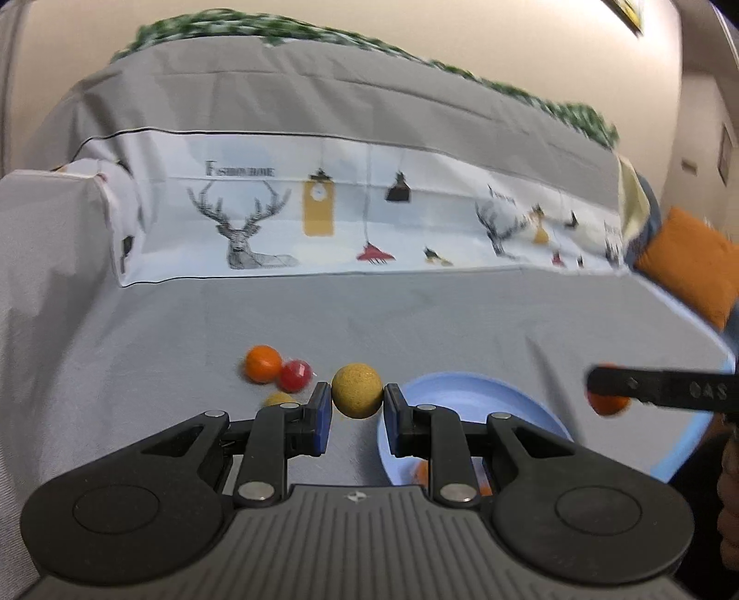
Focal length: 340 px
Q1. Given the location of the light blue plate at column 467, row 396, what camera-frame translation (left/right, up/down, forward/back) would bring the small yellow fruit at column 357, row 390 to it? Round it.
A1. right 12 cm, down 6 cm and forward 21 cm

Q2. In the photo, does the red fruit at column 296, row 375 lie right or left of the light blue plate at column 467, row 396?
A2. left

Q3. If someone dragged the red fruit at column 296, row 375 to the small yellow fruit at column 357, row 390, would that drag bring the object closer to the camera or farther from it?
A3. closer

